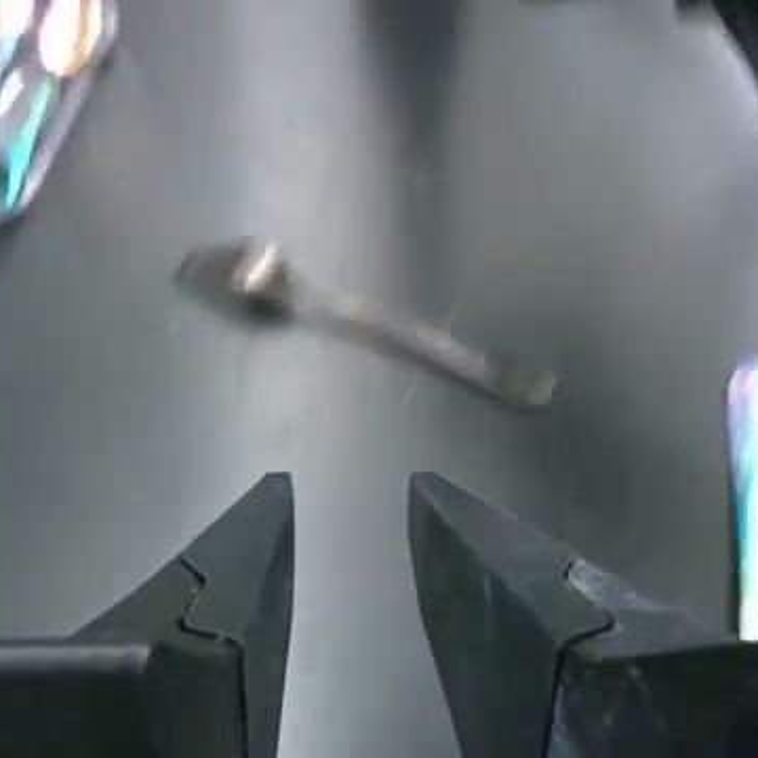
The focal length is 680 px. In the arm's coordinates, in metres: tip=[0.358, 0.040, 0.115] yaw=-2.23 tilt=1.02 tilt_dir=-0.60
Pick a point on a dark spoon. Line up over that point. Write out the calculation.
Dark spoon: pixel (358, 323)
Where the gripper would land: (369, 697)
Error right in the picture ≈ 0.006 m
Error up in the picture ≈ 0.147 m
Picture right, in the arm's axes = (cos(yaw), sin(yaw)) = (cos(-2.23), sin(-2.23)) = (-0.612, -0.790)
Picture up, in the arm's axes = (-sin(yaw), cos(yaw)) = (0.790, -0.612)
Move = error right * picture right + error up * picture up = 0.006 * (-0.612, -0.790) + 0.147 * (0.790, -0.612) = (0.112, -0.095) m
Goal = tip + move = (0.358, 0.040) + (0.112, -0.095) = (0.470, -0.055) m
Length of the move = sqrt(0.112^2 + (-0.095)^2) = 0.147 m
Lined up to begin with (within 0.02 m)? 0.147 >= 0.02, so no
